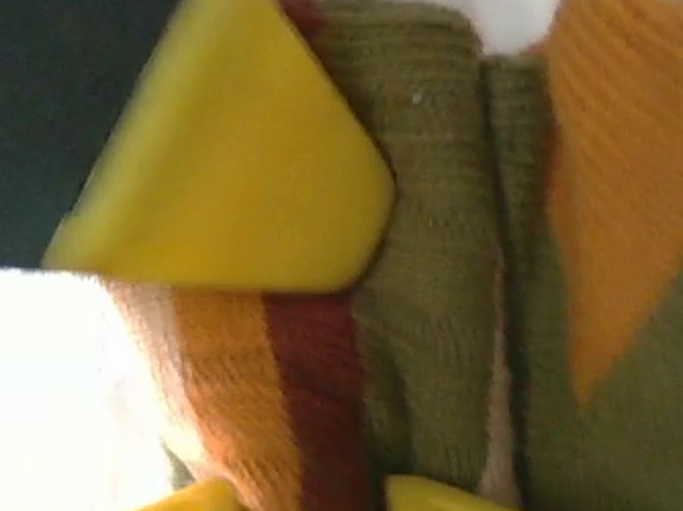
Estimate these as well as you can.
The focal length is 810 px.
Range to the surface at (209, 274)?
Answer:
8.4 centimetres
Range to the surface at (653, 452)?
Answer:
9.0 centimetres
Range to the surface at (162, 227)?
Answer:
7.8 centimetres
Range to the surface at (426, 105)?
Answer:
9.8 centimetres
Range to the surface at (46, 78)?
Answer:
7.0 centimetres
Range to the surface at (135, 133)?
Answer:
7.4 centimetres
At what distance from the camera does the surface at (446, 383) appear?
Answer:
9.8 centimetres
